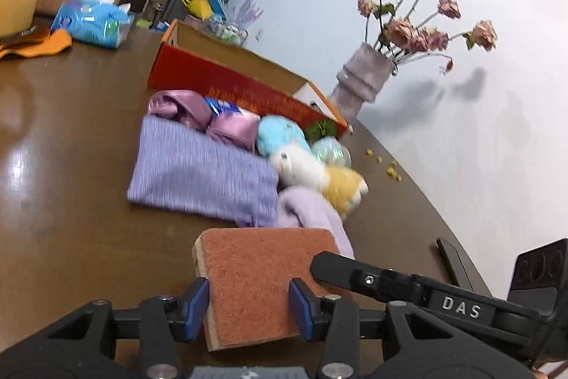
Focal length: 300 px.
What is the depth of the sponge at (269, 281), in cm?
16.3
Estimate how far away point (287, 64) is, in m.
1.497
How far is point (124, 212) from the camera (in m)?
0.213
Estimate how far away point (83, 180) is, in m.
0.211
